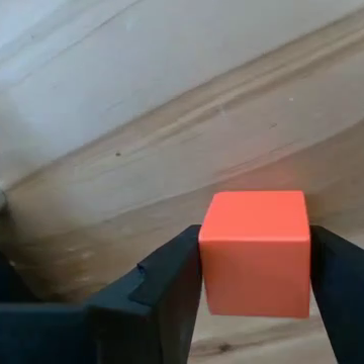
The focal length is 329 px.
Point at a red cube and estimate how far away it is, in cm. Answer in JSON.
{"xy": [257, 252], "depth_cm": 8.9}
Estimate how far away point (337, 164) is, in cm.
10.7
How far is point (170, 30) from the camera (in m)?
0.097
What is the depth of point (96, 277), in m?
0.142
